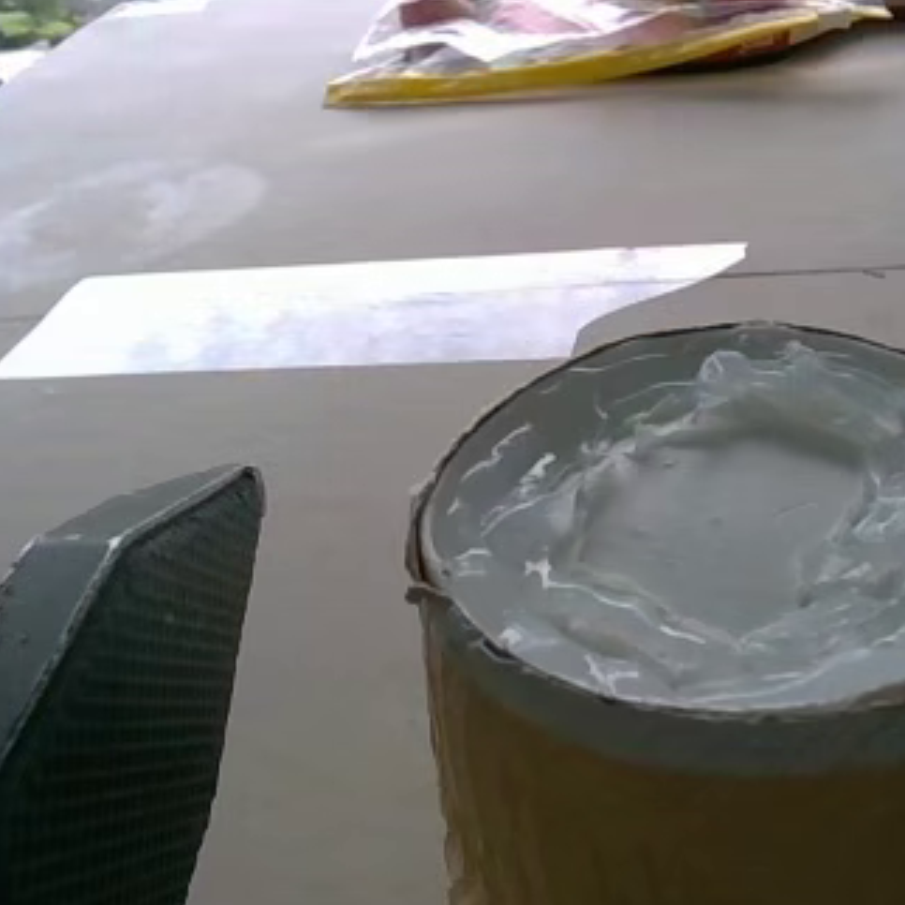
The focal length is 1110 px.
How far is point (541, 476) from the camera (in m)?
0.09
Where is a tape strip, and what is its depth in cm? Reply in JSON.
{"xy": [355, 310], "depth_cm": 33.7}
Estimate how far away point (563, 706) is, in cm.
7.6
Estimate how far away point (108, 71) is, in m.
0.62
